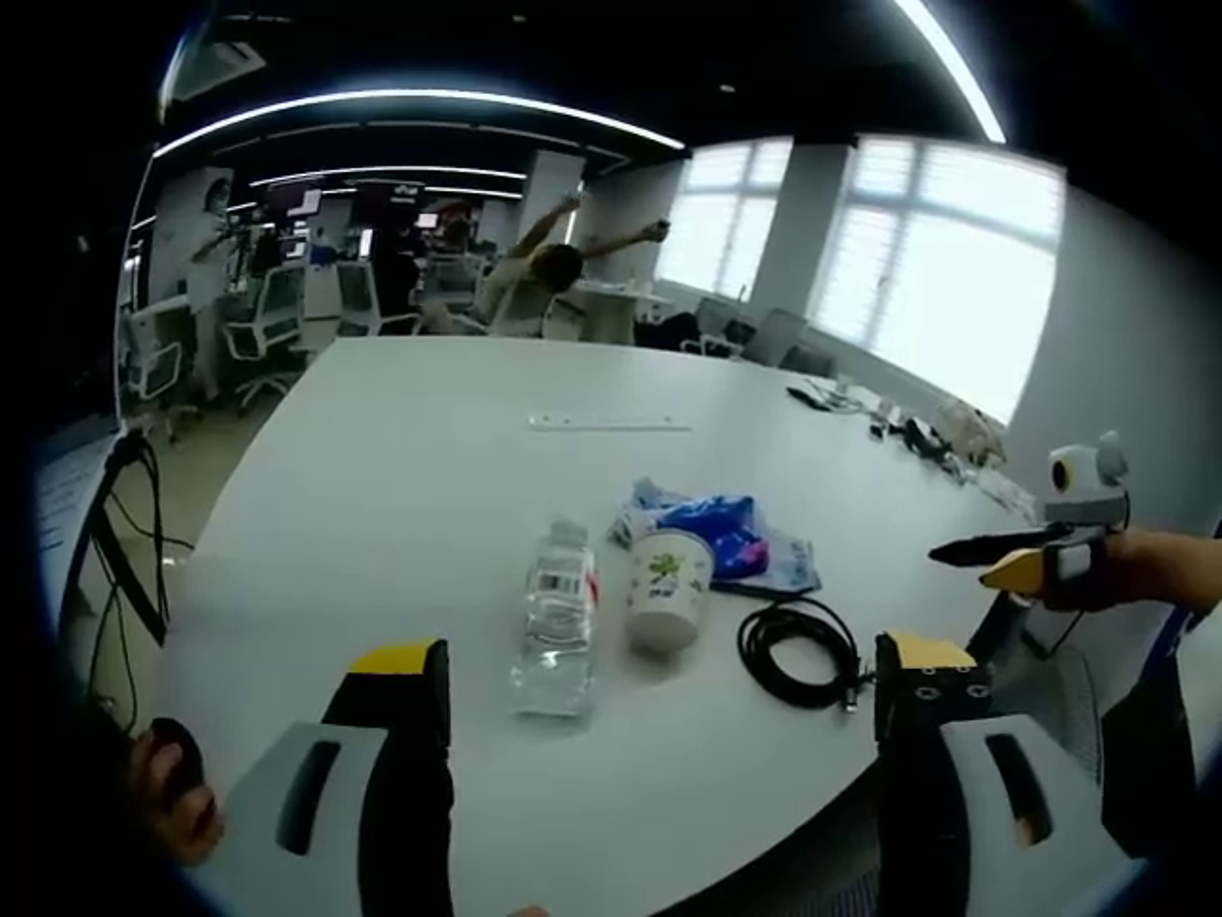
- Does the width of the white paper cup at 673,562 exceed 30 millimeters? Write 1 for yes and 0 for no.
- 1
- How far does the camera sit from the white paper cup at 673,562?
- Around 30.7 centimeters.
